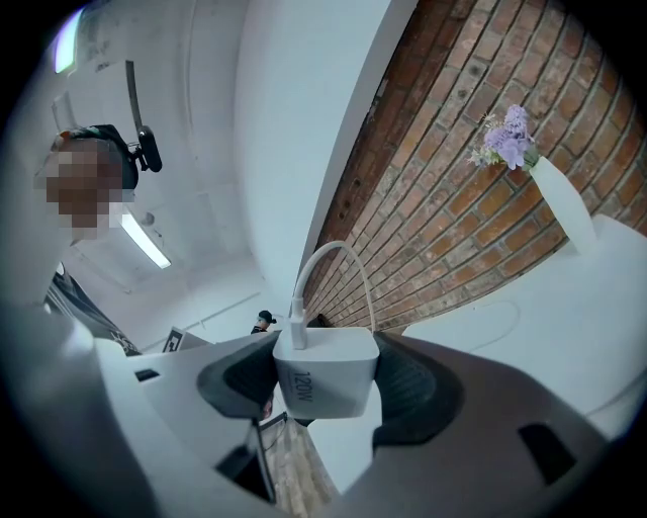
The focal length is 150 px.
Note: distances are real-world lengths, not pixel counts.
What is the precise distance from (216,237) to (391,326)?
2843 millimetres

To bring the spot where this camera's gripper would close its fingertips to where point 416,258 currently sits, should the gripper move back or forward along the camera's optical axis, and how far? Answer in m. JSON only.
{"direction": "forward", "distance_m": 0.416}

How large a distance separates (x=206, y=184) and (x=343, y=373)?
2.384 metres

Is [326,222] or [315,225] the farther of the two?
[326,222]

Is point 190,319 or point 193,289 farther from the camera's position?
point 193,289

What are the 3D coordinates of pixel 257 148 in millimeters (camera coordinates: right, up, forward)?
(-499, 820, 936)

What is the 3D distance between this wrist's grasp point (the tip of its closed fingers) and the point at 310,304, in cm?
167.9

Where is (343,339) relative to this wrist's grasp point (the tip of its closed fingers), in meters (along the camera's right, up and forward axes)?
(0.018, 0.006, -0.025)

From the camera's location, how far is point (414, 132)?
1.130ft

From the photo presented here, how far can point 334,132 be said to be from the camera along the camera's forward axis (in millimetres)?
419

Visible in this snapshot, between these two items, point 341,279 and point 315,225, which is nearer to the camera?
point 315,225

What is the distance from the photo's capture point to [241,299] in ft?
8.556

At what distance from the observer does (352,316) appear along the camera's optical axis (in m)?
1.063

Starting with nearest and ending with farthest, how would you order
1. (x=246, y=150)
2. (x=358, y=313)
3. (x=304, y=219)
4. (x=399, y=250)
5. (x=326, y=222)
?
1. (x=399, y=250)
2. (x=304, y=219)
3. (x=326, y=222)
4. (x=358, y=313)
5. (x=246, y=150)

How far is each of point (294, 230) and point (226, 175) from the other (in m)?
1.607

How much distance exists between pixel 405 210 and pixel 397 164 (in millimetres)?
164

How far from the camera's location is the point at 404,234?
526 millimetres

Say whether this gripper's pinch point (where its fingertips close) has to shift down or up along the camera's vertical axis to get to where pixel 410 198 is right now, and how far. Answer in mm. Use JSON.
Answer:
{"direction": "up", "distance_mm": 254}

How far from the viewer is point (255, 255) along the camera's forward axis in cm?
271.8

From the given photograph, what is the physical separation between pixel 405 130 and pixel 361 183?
26.8 centimetres

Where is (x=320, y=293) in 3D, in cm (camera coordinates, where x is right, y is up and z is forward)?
(-3.0, -32.7, 136.7)

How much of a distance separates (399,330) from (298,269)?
2.602ft

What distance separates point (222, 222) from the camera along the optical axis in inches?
85.82

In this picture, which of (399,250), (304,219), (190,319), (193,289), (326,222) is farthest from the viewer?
(193,289)

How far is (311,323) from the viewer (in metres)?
1.594

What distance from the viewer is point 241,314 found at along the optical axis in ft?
8.166

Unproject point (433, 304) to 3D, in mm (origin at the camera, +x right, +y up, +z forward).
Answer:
(435, -183, 518)
